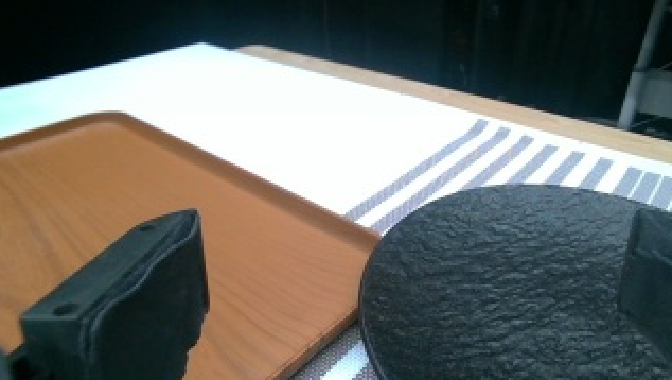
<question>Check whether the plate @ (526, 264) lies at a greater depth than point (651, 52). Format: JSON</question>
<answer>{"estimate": false}</answer>
